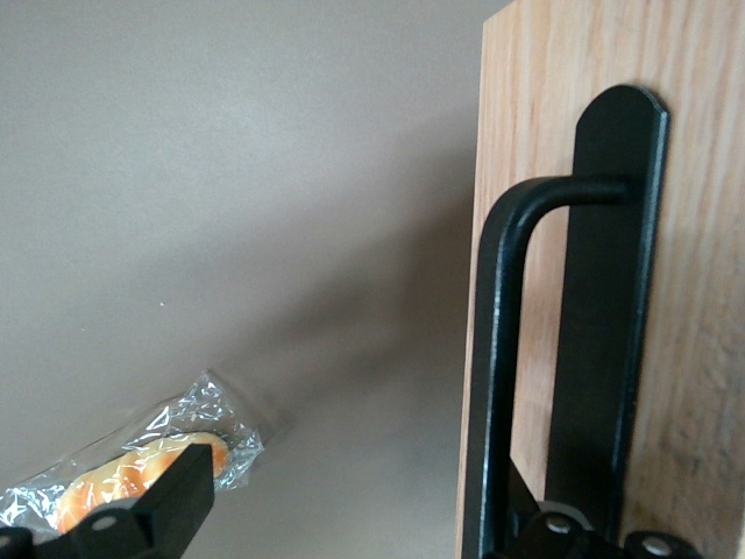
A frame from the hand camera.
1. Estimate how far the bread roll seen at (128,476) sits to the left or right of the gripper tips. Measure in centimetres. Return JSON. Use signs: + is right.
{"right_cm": -17.4}
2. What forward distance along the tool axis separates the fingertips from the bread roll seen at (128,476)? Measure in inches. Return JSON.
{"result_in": 6.3}
